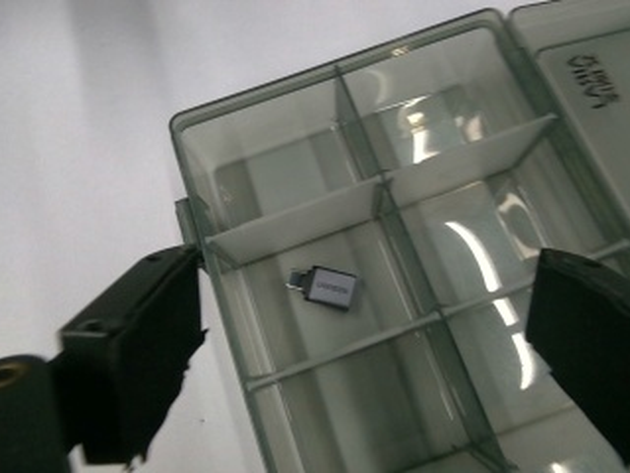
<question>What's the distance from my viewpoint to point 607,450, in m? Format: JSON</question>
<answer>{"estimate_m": 0.152}</answer>
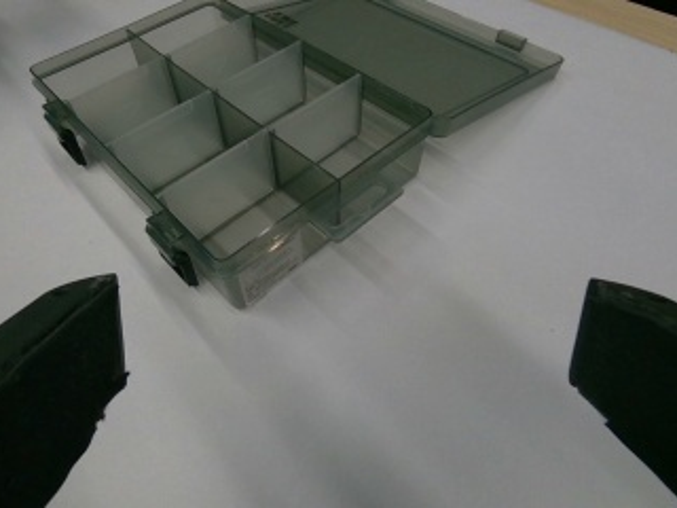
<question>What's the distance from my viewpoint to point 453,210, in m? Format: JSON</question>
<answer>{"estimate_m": 0.246}</answer>
